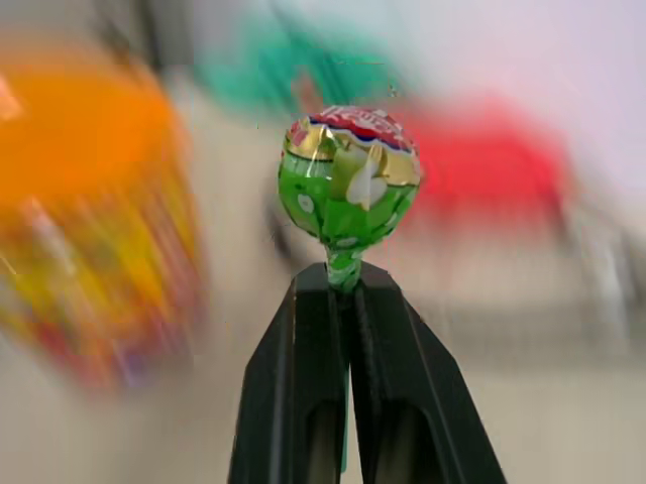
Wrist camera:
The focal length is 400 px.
Question: How far away from the viewer does the green lollipop at (350, 182) sit?
(A) 13 centimeters
(B) 7 centimeters
Answer: (B)

Question: Depth to the spot at (411, 159), please.
(A) 7 centimeters
(B) 26 centimeters
(C) 11 centimeters
(D) 17 centimeters
Answer: (A)

Question: Could you estimate how far the spot at (310, 56) is from the camera?
(A) 62 centimeters
(B) 33 centimeters
Answer: (A)

Question: Report the depth value at the spot at (109, 19).
(A) 89 centimeters
(B) 145 centimeters
Answer: (A)

Question: How far does the spot at (388, 285) lie from the point of view of this shot?
(A) 8 centimeters
(B) 16 centimeters
(C) 4 centimeters
(D) 2 centimeters
Answer: (A)

Question: Depth to the spot at (287, 67), please.
(A) 15 centimeters
(B) 30 centimeters
(C) 124 centimeters
(D) 61 centimeters
Answer: (D)

Question: please estimate depth for the spot at (378, 313)
(A) 7 centimeters
(B) 5 centimeters
(C) 3 centimeters
Answer: (A)

Question: Please estimate how far the spot at (287, 67) lies from the green lollipop at (350, 182).
(A) 24 centimeters
(B) 15 centimeters
(C) 60 centimeters
(D) 38 centimeters
Answer: (C)

